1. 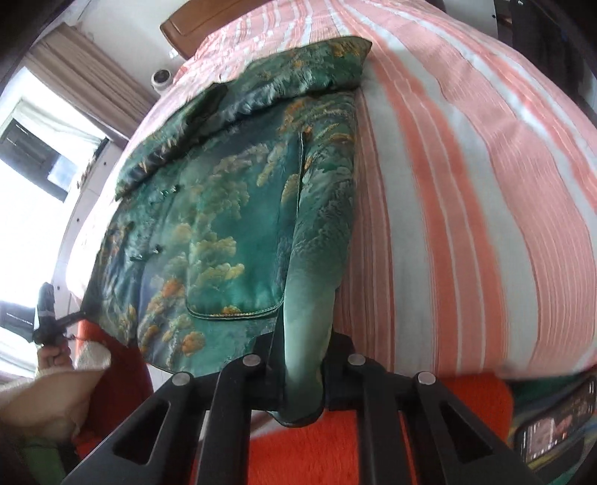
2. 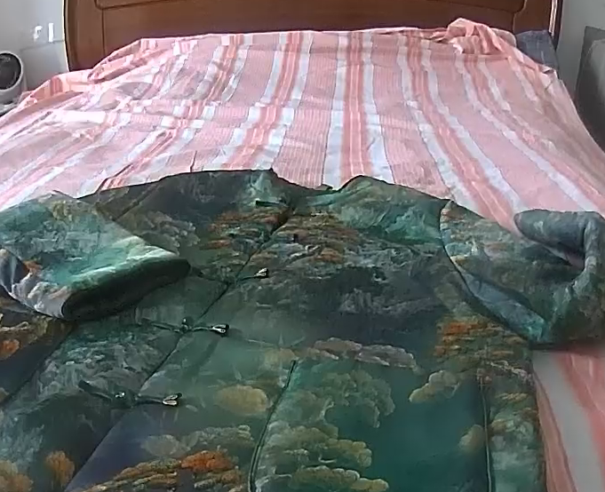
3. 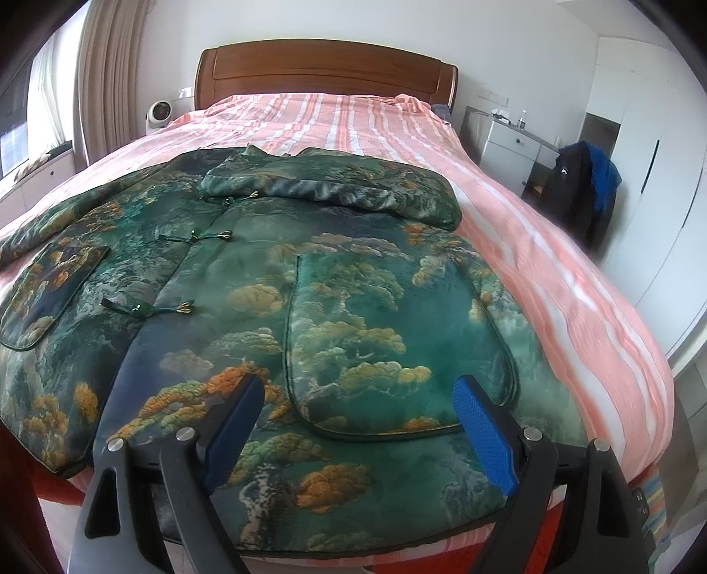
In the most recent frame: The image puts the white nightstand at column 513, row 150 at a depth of 1435 mm.
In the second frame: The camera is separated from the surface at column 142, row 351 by 419 mm.
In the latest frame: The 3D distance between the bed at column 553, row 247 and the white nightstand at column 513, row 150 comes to 1549 mm.
